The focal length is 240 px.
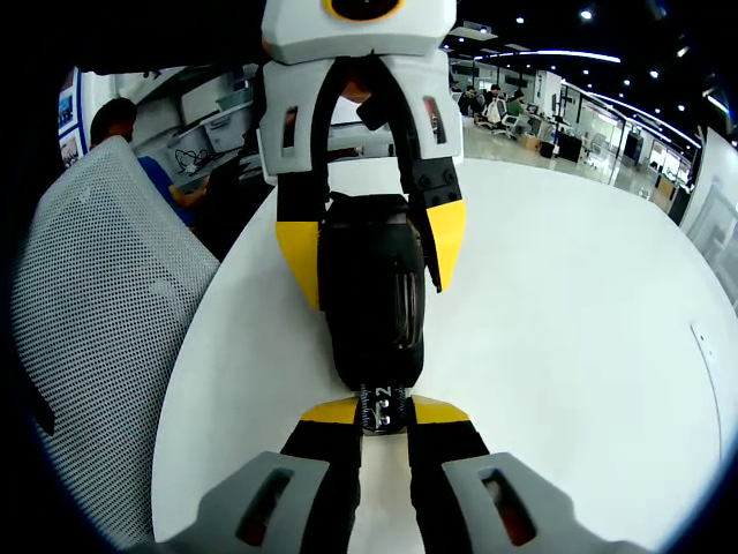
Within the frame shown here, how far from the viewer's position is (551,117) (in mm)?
2863

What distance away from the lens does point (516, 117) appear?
10.038ft

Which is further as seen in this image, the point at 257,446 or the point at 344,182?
the point at 344,182

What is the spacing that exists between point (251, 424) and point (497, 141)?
434.0cm

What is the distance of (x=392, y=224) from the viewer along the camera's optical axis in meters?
0.099

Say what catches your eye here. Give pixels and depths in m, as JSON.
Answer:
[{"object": "blade", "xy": [385, 405], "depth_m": 0.108}]

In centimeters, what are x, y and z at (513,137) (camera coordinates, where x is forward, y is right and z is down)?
(321.7, 234.6, -252.8)

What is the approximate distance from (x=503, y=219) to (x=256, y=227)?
0.965 ft

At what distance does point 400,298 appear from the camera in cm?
9.7

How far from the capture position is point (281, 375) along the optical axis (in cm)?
13.8

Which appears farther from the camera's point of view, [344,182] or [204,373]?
[344,182]

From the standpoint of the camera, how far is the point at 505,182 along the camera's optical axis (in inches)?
13.06

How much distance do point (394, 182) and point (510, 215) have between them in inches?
6.46

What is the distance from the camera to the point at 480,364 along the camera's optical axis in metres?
0.136

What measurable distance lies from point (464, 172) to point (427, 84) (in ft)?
1.004

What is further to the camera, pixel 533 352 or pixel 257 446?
pixel 533 352

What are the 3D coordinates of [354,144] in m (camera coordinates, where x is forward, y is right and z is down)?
(0.818, -0.091, -0.525)

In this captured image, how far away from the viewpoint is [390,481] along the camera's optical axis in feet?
0.303
